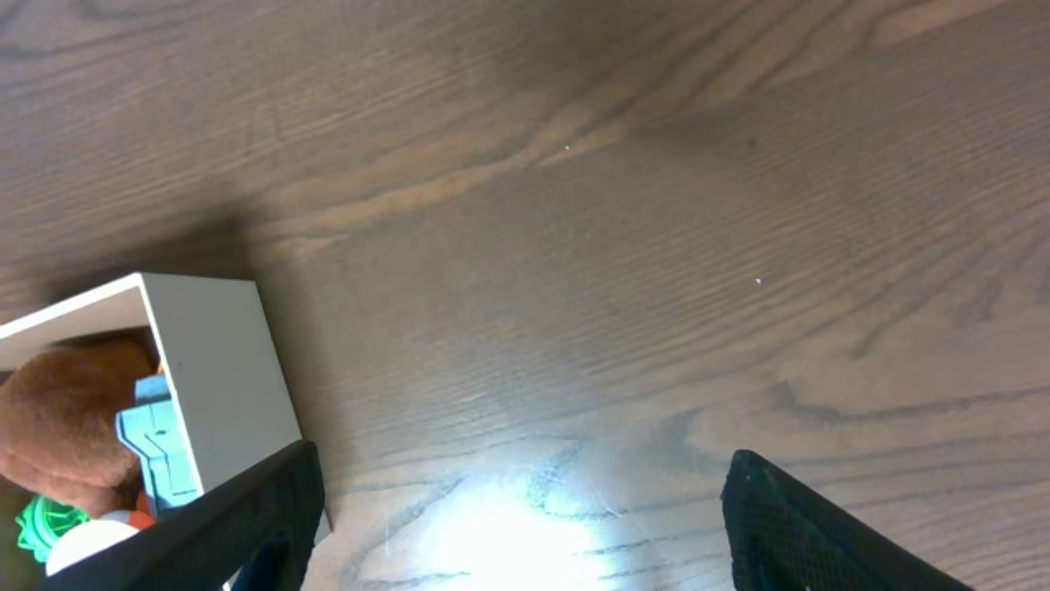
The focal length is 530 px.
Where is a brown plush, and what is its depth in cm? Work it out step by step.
Position in the image: (68, 460)
Edges: (76, 348), (76, 506)
Size in the image = 506 - 348 = 158 px
Actual size ≈ 9.6 cm
Depth = focal length * actual size / size in the image = 530 * 9.6 / 158 = 32.2 cm
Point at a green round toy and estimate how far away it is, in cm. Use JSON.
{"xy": [50, 517], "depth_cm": 33.7}
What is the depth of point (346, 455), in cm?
36.6
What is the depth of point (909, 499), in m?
0.317
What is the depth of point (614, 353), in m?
0.345
